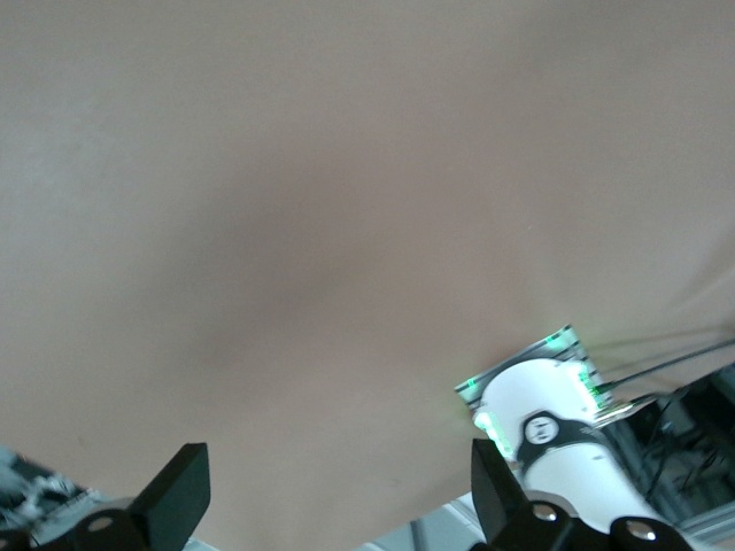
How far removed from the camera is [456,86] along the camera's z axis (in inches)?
17.62

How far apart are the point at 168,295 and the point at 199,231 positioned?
0.326 feet

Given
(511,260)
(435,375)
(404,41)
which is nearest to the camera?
(404,41)

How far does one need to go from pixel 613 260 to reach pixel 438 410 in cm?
34.3

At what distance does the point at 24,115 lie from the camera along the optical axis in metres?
0.42

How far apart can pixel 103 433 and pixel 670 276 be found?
0.85 metres

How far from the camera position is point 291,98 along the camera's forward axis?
17.11 inches

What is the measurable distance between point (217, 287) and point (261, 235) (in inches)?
3.57

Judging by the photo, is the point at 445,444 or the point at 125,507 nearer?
the point at 125,507

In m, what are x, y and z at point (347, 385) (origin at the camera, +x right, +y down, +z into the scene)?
(-0.035, 0.154, 0.657)

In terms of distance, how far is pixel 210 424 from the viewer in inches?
26.31

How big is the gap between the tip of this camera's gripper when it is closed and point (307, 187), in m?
0.37

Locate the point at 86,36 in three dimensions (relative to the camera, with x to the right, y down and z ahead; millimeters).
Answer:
(-250, -215, 388)

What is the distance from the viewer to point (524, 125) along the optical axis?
0.48 meters

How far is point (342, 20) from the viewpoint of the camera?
0.40 meters

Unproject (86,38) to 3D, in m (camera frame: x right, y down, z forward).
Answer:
(-0.250, -0.213, 0.388)

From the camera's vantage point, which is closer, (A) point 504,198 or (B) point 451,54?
(B) point 451,54

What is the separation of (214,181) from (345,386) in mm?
346

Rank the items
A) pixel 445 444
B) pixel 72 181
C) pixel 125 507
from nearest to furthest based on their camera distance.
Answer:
pixel 125 507
pixel 72 181
pixel 445 444

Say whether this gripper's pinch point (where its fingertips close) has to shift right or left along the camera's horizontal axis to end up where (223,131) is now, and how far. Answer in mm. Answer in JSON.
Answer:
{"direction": "left", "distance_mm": 138}

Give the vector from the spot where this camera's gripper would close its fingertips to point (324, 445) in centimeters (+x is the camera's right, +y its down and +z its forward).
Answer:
(-6.6, 20.9, 56.3)

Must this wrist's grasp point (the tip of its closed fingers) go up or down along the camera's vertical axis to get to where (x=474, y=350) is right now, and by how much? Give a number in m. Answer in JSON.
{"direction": "down", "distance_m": 0.040}

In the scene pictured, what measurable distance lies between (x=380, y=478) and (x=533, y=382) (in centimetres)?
33.7

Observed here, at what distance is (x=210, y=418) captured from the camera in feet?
2.17

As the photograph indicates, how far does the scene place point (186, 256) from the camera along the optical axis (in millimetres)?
514

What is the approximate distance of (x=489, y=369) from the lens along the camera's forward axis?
67.5cm

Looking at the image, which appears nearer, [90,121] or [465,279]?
[90,121]
